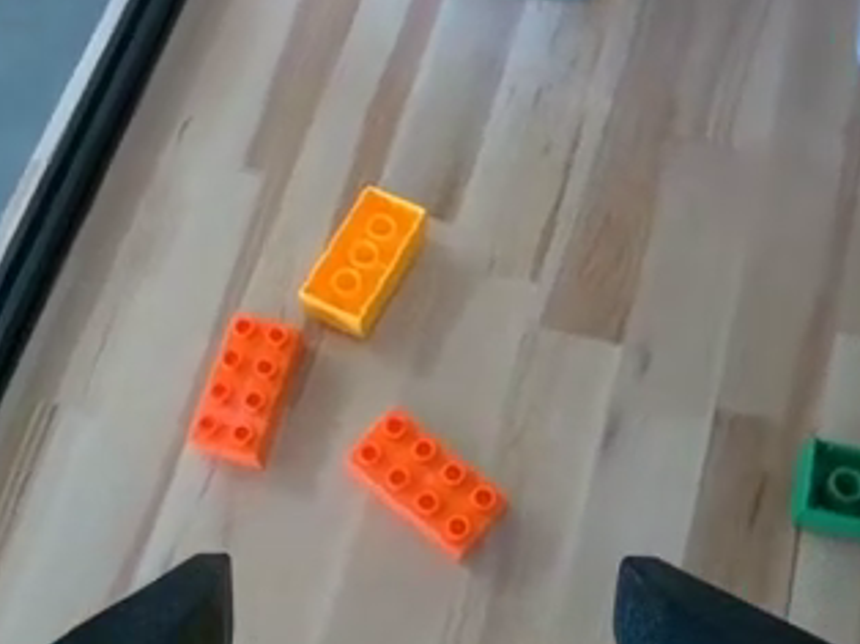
The real-world length of the orange brick seen at (234, 423) comes to approximately 6.6cm.
The distance from the camera to the orange brick seen at (234, 423) is 38.7cm.
From the image, the width of the block seen at (362, 264) is estimated at 3.7cm.
The estimated width of the orange brick seen at (234, 423) is 3.4cm.
A string stretched from the orange brick seen at (234, 423) to the block seen at (362, 264) would measure 9.6cm.
